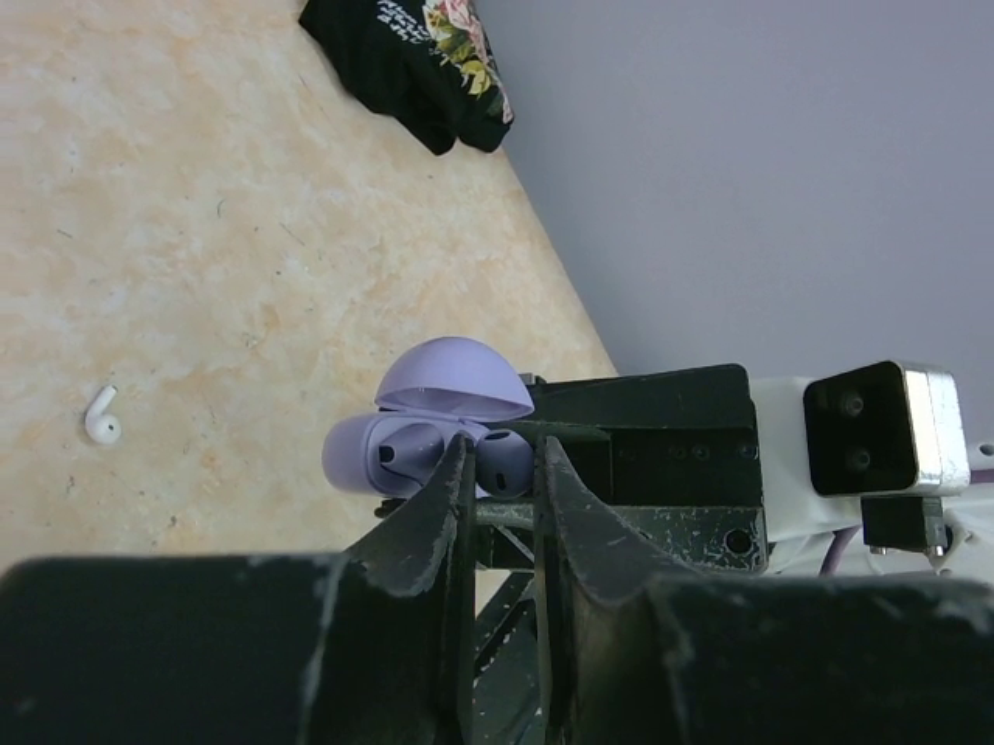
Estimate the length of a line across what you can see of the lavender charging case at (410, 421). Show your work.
Real span ≈ 5.3 cm
Endpoints: (328, 479), (502, 358)
Apparent span = √((502 − 328)² + (479 − 358)²) = 212 px
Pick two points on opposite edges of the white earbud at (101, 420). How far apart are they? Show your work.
Real span ≈ 2.9 cm
Endpoints: (99, 392), (104, 445)
Apparent span = √((104 − 99)² + (445 − 392)²) = 53 px
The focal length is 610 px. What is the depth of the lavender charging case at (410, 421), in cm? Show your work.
Depth = focal length × real span ÷ apparent span = 610 × 5.3 ÷ 212 = 15.2 cm
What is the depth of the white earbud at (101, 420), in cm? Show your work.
Depth = focal length × real span ÷ apparent span = 610 × 2.9 ÷ 53 = 33.4 cm
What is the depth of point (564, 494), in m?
0.104
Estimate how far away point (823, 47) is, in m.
0.601
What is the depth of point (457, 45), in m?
0.618
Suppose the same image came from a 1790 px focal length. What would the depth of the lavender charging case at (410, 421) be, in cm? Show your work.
Depth = focal length × real span ÷ apparent span = 1790 × 5.3 ÷ 212 = 44.8 cm
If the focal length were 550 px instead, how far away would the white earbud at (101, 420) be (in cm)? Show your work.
Depth = focal length × real span ÷ apparent span = 550 × 2.9 ÷ 53 = 30.1 cm
